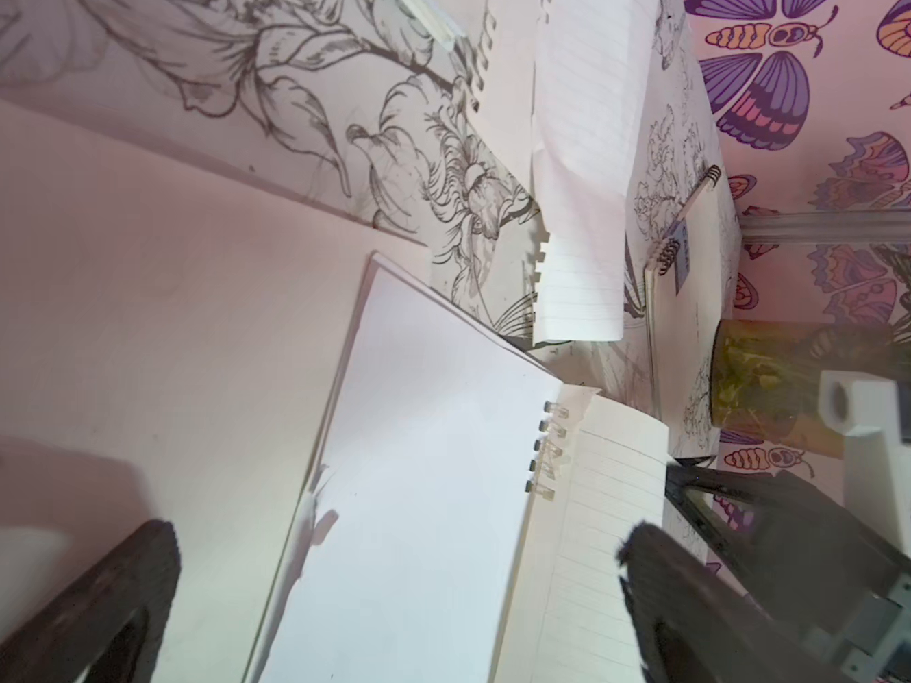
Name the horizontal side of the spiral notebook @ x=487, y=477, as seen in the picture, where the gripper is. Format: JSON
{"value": "left"}
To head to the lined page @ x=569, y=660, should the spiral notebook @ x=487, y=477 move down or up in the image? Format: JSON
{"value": "down"}
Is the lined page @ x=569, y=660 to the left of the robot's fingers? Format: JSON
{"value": false}
